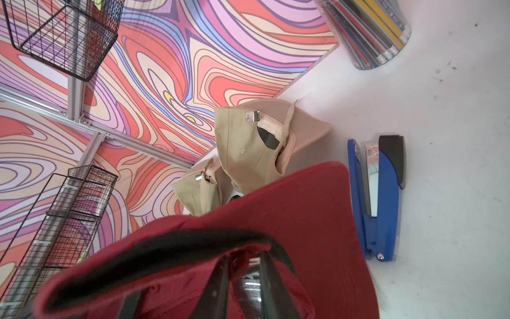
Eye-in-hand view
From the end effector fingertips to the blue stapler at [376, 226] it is 20.0 centimetres.
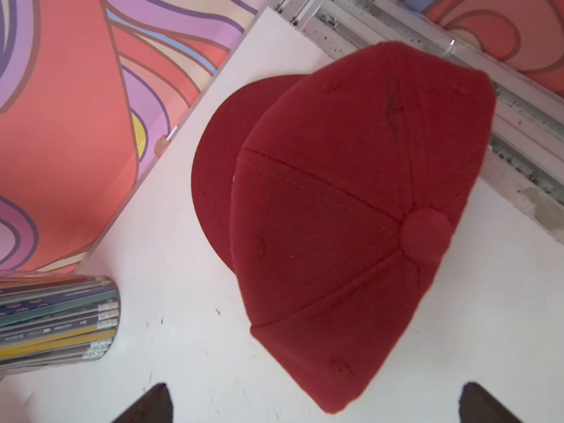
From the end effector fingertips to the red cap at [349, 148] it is 8.3 centimetres.
